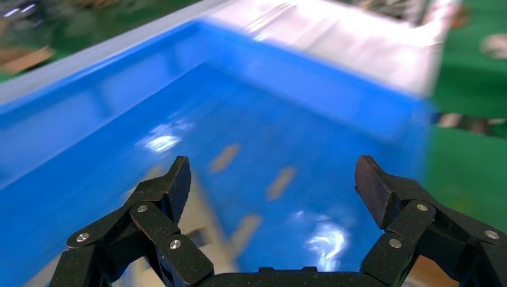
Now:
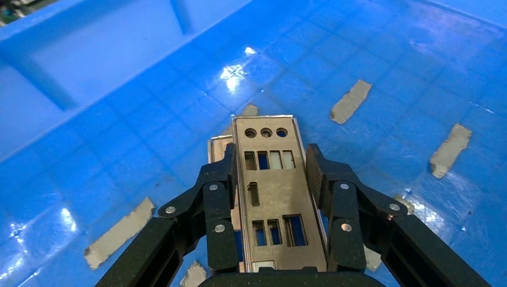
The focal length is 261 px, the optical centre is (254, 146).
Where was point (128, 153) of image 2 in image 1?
[45, 213]
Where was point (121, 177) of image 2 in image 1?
[38, 234]
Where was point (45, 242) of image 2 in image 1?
out of view
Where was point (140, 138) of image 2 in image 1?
[58, 198]
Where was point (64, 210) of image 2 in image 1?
out of view
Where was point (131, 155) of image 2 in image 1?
[48, 214]
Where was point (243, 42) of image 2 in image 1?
[150, 116]
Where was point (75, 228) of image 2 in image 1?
out of view
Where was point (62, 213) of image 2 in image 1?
out of view
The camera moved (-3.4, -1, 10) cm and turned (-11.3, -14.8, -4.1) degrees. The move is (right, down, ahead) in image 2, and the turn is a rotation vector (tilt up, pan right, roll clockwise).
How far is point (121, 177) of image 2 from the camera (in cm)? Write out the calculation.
In image 1: (38, 234)
Lens distortion: small
Corrected for the turn = (38, 234) rotated by (11.3, 14.8, 4.1) degrees = (136, 160)
Shift in y = 160 - 177 = -17 px
Pixels from centre = 160 - 146 = 14 px
Depth = (focal length · move down - pixels from centre · move ahead) / shift = (261 · (-1) - 14 · 10) / (-17) = (-261 - 140) / (-17) = -401 / (-17) = 23.6 cm
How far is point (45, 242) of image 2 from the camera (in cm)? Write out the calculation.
In image 1: out of view, so can't triangulate
Depth by eye ≈ 21.2 cm
